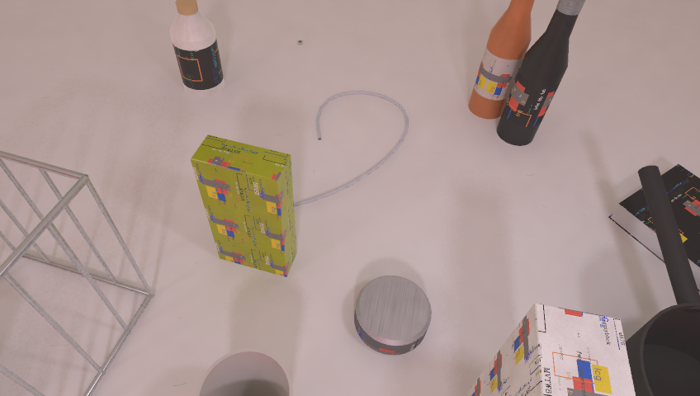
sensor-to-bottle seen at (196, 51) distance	0.72 m
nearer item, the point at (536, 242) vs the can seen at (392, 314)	The can seen at (392, 314)
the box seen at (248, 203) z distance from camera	0.48 m
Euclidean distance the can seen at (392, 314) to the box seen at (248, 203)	0.20 m
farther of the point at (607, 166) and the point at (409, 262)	The point at (607, 166)
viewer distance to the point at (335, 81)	0.83 m
